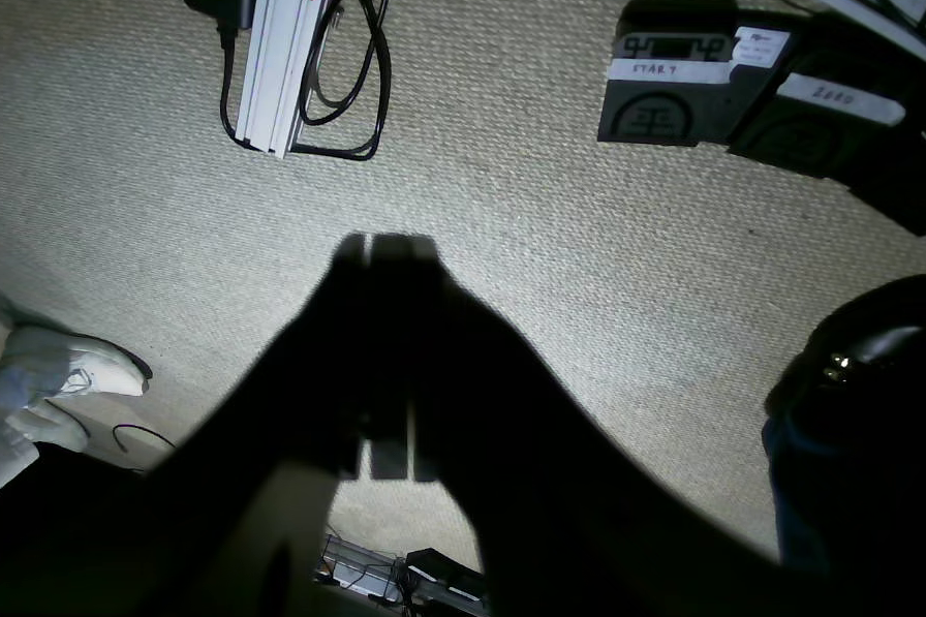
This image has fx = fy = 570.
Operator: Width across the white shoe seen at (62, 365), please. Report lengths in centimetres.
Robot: 12.7
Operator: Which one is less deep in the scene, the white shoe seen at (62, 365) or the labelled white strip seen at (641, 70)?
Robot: labelled white strip
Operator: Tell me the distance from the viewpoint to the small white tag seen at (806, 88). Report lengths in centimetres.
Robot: 47.7
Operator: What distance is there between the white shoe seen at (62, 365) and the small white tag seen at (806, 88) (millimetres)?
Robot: 1272
